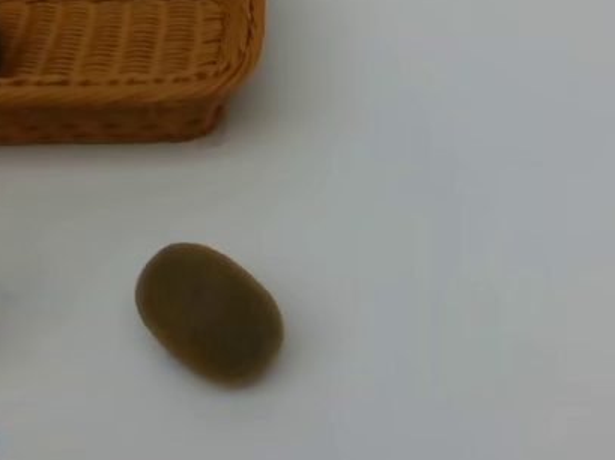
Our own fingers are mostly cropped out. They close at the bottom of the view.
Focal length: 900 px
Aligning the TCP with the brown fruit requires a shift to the left.
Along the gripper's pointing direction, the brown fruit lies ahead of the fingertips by 0.276 meters.
